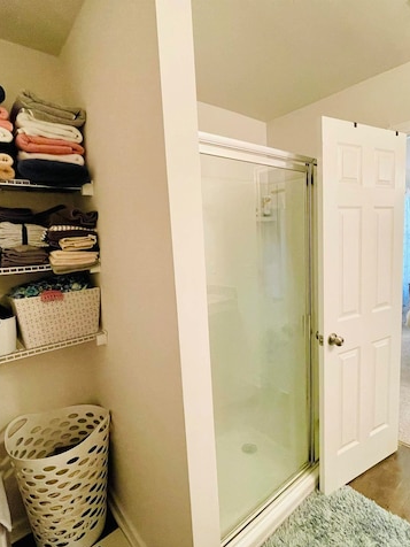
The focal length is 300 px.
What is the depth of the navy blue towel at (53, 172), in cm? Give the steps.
Opposite edges: (16, 169), (90, 177)
True size ≈ 31.0 cm
Size in the image = √((90 - 16)² + (177 - 169)²) = 74 px
Distance from the camera = focal length · true size / size in the image = 300 · 31.0 / 74 = 125.7 cm
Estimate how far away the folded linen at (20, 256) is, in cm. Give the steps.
Opposite edges: (0, 257), (48, 254)
True size ≈ 20.9 cm
Size in the image = √((48 - 0)² + (257 - 254)²) = 48 px
Distance from the camera = focal length · true size / size in the image = 300 · 20.9 / 48 = 130.6 cm
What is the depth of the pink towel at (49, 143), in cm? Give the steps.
Opposite edges: (15, 141), (84, 152)
True size ≈ 29.0 cm
Size in the image = √((84 - 15)² + (152 - 141)²) = 70 px
Distance from the camera = focal length · true size / size in the image = 300 · 29.0 / 70 = 124.3 cm
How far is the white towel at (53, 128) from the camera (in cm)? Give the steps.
Opposite edges: (15, 120), (82, 135)
True size ≈ 28.4 cm
Size in the image = √((82 - 15)² + (135 - 120)²) = 69 px
Distance from the camera = focal length · true size / size in the image = 300 · 28.4 / 69 = 123.5 cm
